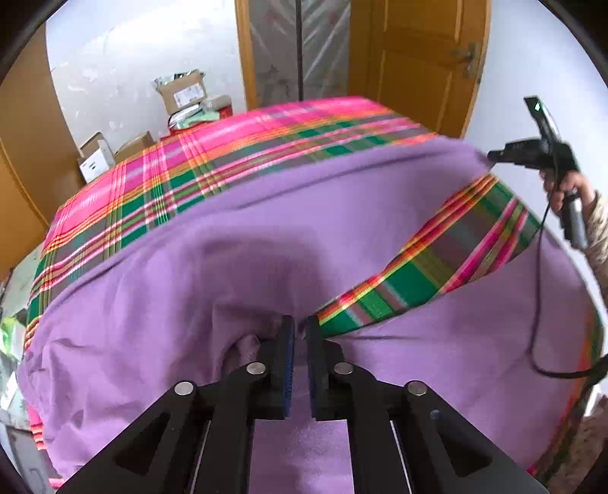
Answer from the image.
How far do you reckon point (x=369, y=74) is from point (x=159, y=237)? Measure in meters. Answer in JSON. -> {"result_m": 1.631}
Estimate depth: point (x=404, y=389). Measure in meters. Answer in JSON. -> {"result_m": 0.063}
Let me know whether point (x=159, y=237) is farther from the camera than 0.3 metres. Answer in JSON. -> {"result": false}
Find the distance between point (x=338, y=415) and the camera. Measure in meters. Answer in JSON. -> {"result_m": 0.062}
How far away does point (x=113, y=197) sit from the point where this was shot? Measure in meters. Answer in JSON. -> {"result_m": 0.264}
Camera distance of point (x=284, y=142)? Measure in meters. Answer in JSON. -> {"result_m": 0.316}
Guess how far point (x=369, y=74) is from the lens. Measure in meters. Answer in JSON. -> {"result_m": 1.133}
